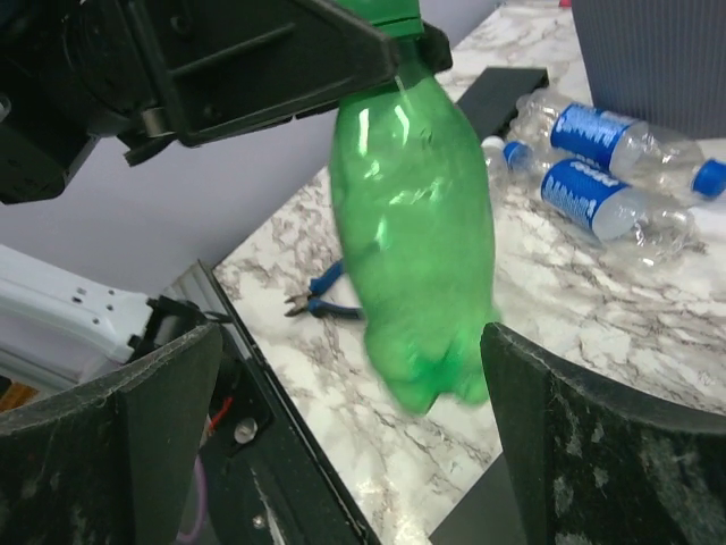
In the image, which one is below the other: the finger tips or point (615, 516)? point (615, 516)
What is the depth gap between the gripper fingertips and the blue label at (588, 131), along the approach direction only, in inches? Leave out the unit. 12.9
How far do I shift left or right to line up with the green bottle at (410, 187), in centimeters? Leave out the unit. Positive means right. 2.1
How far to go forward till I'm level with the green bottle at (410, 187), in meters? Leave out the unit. 0.038
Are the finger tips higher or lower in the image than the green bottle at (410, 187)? lower
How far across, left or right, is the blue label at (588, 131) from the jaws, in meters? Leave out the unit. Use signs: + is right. 0.238
